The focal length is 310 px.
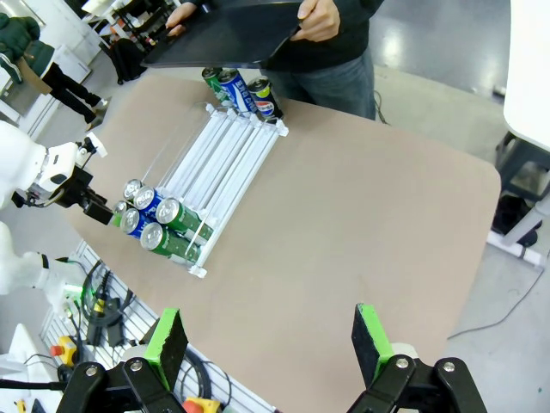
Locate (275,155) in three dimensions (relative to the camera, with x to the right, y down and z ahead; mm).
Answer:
(-1, -128, 684)

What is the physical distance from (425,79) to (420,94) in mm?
138

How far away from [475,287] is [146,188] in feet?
4.438

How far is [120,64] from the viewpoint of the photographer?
2552mm

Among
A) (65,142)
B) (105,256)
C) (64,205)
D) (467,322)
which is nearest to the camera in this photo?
(64,205)

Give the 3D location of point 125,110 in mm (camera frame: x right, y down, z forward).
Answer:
(-533, -366, 986)

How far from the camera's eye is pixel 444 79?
5.331ft

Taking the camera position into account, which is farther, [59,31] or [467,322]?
[59,31]

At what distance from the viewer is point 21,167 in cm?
38.9

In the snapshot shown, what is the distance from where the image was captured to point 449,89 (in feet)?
5.215

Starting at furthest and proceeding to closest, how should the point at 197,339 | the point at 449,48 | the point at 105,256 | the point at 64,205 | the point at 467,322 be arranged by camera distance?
the point at 449,48, the point at 467,322, the point at 105,256, the point at 197,339, the point at 64,205

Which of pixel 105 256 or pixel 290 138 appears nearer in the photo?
pixel 290 138

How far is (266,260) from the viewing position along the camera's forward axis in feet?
1.965

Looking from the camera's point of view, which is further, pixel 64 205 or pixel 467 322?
pixel 467 322

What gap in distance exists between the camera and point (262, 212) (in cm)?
64.0

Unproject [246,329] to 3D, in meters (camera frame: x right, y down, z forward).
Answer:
(-0.056, 0.219, 0.561)

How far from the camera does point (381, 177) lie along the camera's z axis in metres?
0.582

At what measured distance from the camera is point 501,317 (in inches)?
42.57

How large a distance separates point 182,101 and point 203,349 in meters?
0.694

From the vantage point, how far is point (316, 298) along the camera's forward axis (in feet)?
1.772

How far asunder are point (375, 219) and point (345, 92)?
1.356 ft

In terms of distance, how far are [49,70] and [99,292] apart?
2.372 meters

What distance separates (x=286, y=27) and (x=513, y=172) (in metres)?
1.218
